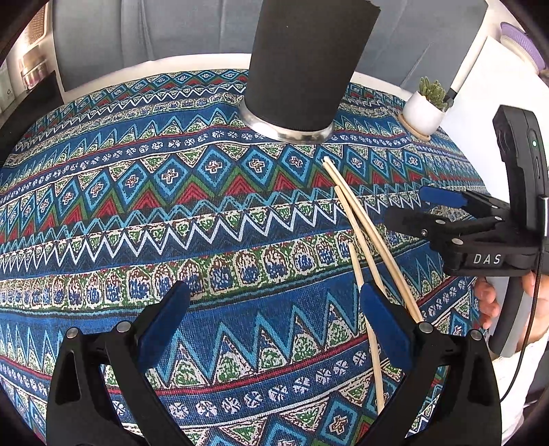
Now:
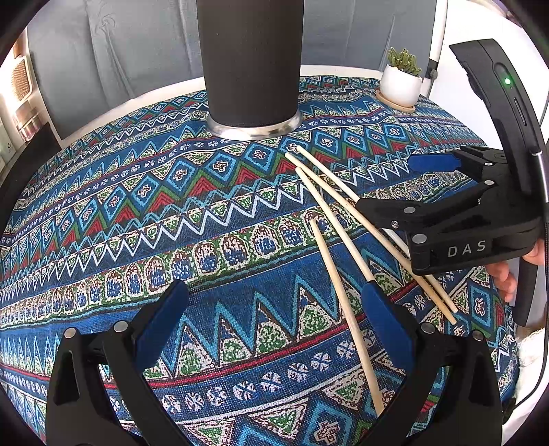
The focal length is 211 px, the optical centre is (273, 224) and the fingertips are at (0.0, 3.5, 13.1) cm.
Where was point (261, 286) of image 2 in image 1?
[298, 301]
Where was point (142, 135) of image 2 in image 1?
[164, 107]
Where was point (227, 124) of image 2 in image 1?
[262, 117]
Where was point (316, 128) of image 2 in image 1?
[347, 144]
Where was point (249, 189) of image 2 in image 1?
[288, 199]
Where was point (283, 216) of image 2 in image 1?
[319, 234]
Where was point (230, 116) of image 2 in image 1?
[268, 110]
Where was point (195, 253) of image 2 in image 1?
[236, 262]
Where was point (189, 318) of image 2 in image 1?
[228, 328]
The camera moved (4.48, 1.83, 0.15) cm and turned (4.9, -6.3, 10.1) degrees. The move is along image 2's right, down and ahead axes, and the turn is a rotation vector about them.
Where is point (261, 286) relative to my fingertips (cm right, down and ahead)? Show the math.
In image 1: (298, 301)
Lens distortion: small
With the camera's turn undone = (298, 301) rotated by (-4.9, 6.3, -10.1) degrees = (339, 316)
Parallax in x = 339 - 261 = 78 px
Pixels from centre = 339 - 273 = 66 px
Depth = (focal length × move right - pixels from centre × move ahead) / parallax = (211 × 4.48 - 66 × 0.15) / 78 = (945.28 - 9.9) / 78 = 935.38 / 78 = 12.0 cm
Right of the camera ≈ -0.7 cm
Down from the camera ≈ 3.7 cm
Offset = (right, down, depth) - fingertips = (-0.7, 3.7, 12.0) - (0.0, 3.5, 13.1) = (-0.7, 0.2, -1.1) cm
Between the fingers? yes
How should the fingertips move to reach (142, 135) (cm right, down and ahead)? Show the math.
In image 1: (164, 107)
Lens distortion: too large to triangulate
Depth ≈ 22.1 cm
Right of the camera ≈ -17.2 cm
Down from the camera ≈ -11.6 cm
Offset = (right, down, depth) - fingertips = (-17.2, -11.6, 22.1) - (0.0, 3.5, 13.1) = (-17.2, -15.1, 9.0) cm
Between the fingers? no
